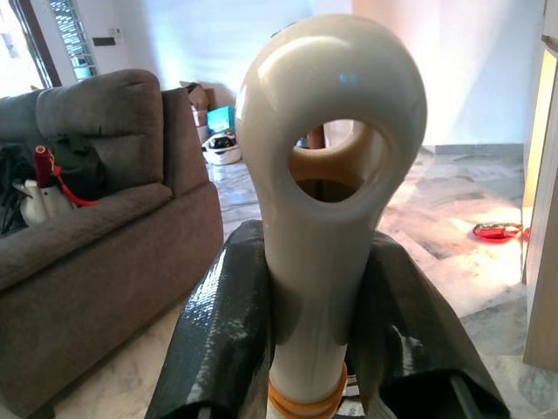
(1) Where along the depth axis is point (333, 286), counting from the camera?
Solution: Roughly 69mm from the viewpoint.
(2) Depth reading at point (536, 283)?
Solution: I'd estimate 869mm.
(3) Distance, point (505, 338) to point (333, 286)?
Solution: Somewhere around 1214mm.
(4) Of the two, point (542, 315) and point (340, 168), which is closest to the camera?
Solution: Point (340, 168) is nearer.
